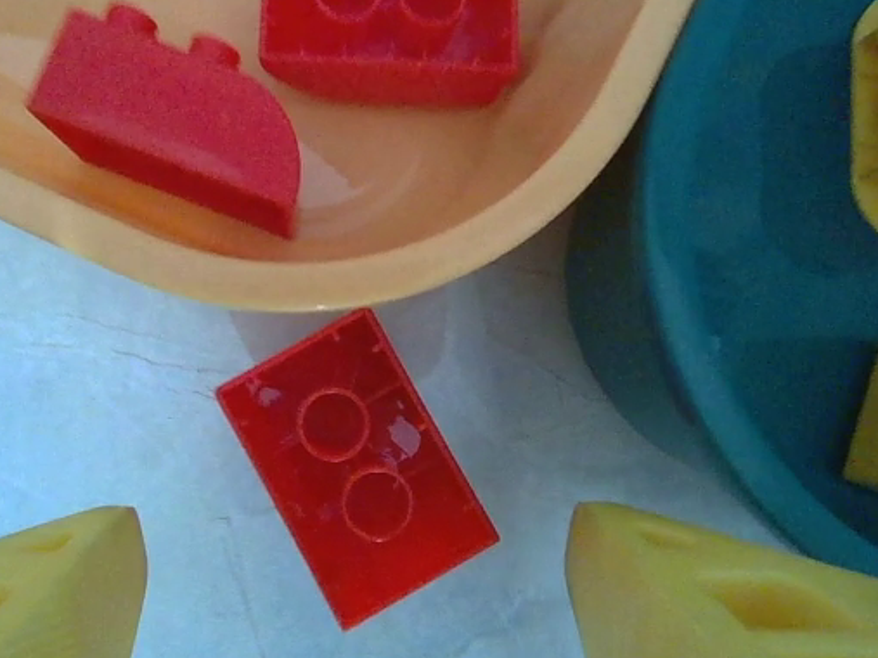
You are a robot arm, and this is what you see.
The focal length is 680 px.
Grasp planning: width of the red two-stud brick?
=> 3.1 cm
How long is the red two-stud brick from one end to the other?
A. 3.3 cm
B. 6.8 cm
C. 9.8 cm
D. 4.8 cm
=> D
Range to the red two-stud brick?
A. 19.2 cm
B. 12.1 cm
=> B
